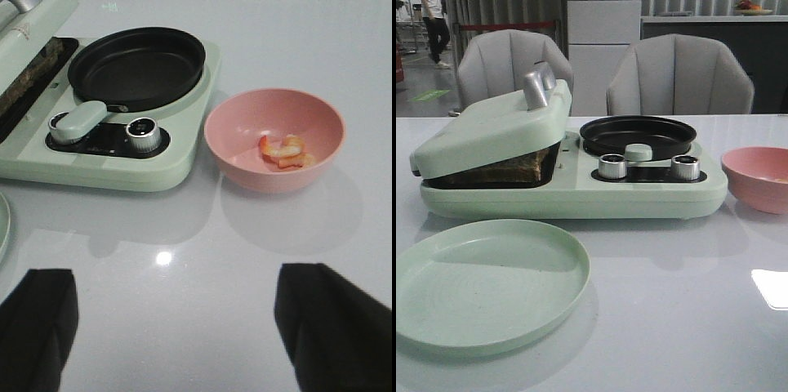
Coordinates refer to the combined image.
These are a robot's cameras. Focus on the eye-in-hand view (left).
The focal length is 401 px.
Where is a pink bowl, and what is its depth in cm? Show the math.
Location: (275, 175)
Opposite edges: (206, 140), (343, 140)
Apparent size = 343 - 206 = 137 px
Physical size: about 12.5 cm
Distance = focal length * physical size / apparent size = 401 * 12.5 / 137 = 36.6 cm
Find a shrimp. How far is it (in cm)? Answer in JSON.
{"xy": [285, 152], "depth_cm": 40.8}
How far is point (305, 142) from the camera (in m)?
0.425
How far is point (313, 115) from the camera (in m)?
0.421
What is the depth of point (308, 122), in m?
0.427
